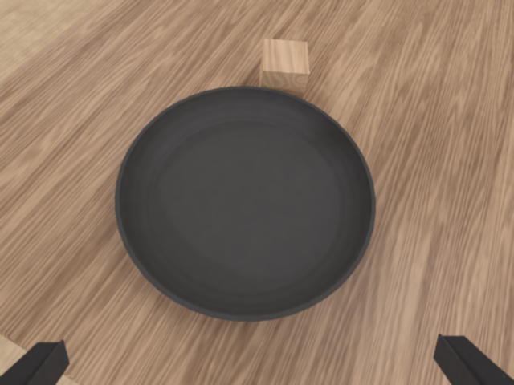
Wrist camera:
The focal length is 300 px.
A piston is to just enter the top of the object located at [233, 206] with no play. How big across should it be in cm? 17 centimeters
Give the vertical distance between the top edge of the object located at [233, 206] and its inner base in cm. 2 centimeters
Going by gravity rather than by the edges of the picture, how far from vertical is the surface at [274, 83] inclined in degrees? 0°
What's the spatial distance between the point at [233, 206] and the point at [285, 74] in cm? 12 centimeters
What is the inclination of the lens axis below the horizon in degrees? 64°
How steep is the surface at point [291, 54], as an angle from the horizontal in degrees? 0°
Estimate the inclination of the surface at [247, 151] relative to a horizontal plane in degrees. 0°
